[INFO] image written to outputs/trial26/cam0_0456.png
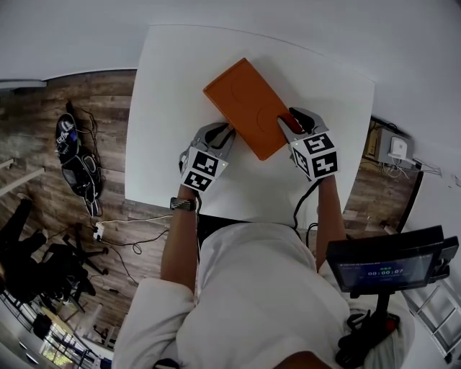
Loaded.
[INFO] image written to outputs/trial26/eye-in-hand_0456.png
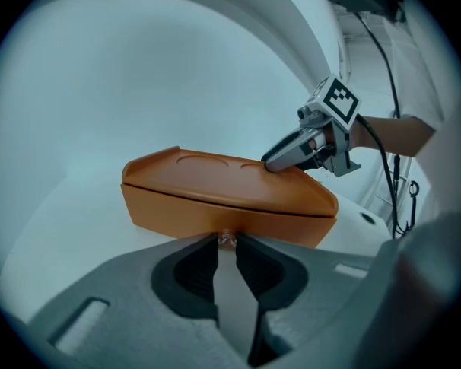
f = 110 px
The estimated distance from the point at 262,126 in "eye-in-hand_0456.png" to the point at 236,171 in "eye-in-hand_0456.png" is 0.464 m.
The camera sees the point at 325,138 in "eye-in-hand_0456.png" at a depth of 0.140 m.
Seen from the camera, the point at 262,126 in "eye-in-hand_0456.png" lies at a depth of 0.503 m.
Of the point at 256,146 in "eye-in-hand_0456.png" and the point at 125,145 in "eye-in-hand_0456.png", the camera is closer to the point at 125,145 in "eye-in-hand_0456.png".
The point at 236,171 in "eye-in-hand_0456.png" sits 0.149 m from the camera.
